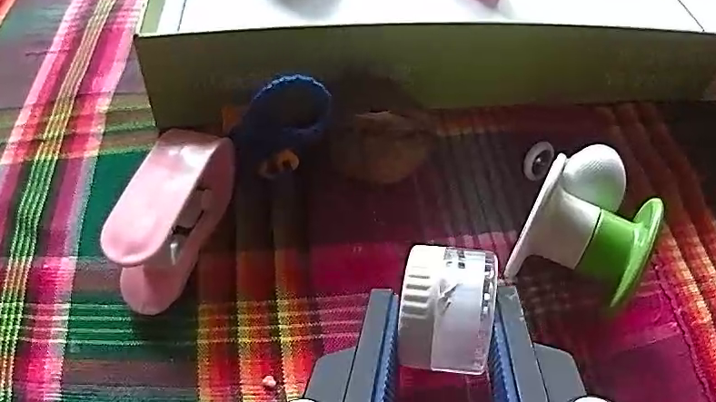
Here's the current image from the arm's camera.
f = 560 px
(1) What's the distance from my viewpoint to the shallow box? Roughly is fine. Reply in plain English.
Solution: The z-distance from the camera to the shallow box is 169 mm.
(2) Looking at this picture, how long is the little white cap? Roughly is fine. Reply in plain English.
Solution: The true length of the little white cap, not its pixel size, is 26 mm.
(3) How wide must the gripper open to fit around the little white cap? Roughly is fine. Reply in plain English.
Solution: The little white cap has a width of 18 mm.
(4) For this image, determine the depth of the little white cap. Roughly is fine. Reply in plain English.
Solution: The camera is separated from the little white cap by 107 mm.
